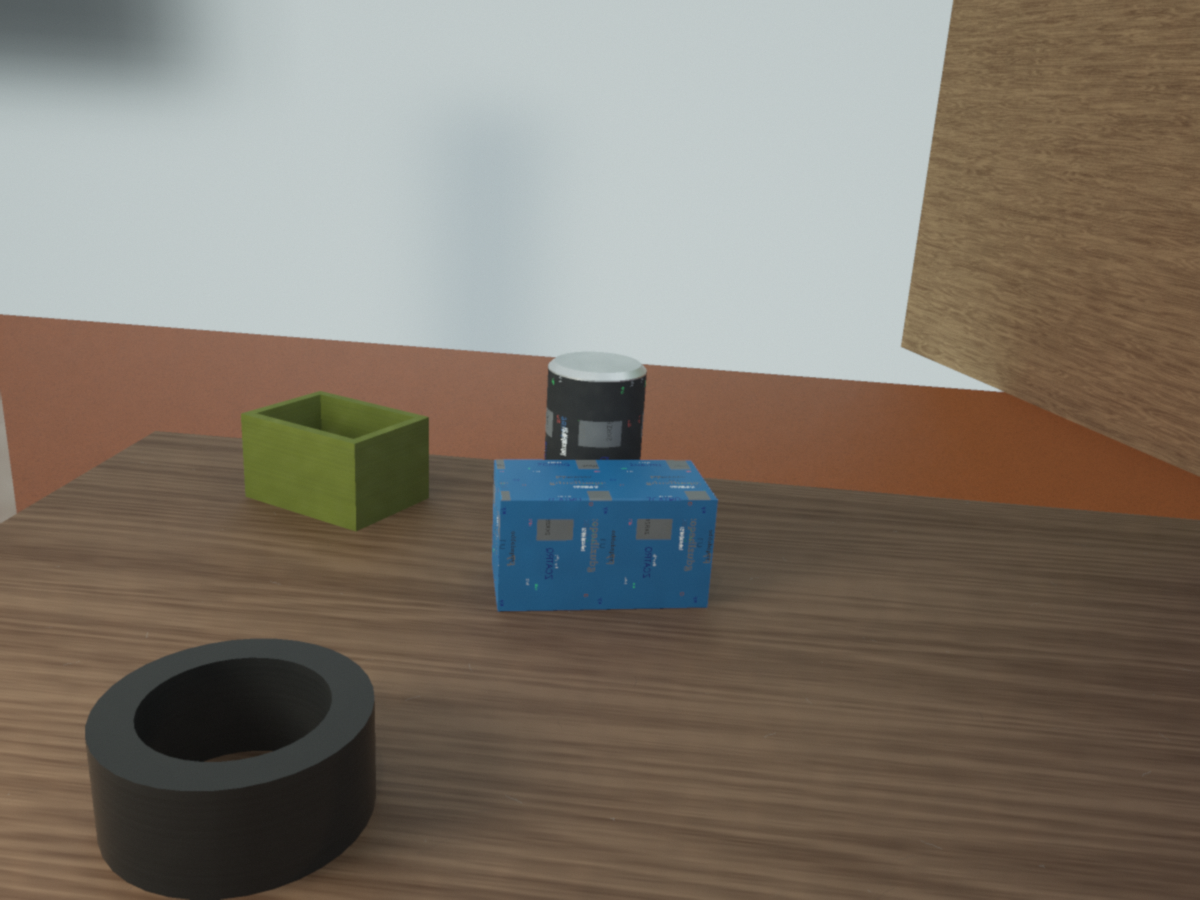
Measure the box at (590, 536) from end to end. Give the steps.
Actual size ≈ 13.0 cm
Edge pixels: (492, 536), (713, 536)
Size in the image = 713 − 492 = 221 px
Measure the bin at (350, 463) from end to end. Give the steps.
Actual size ≈ 13.4 cm
Edge pixels: (242, 438), (428, 482)
Size in the image = √((428 − 242)² + (482 − 438)²) = 191 px
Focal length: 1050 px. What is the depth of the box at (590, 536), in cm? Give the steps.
Depth = focal length × actual size / size in the image = 1050 × 13.0 / 221 = 61.8 cm
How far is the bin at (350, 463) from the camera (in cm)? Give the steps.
Depth = focal length × actual size / size in the image = 1050 × 13.4 / 191 = 73.7 cm
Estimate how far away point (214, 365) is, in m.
4.680
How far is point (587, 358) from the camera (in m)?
0.705
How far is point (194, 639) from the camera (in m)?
0.565
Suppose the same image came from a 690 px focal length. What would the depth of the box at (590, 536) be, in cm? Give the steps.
Depth = focal length × actual size / size in the image = 690 × 13.0 / 221 = 40.6 cm
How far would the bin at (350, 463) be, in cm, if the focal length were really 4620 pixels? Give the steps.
Depth = focal length × actual size / size in the image = 4620 × 13.4 / 191 = 324.1 cm
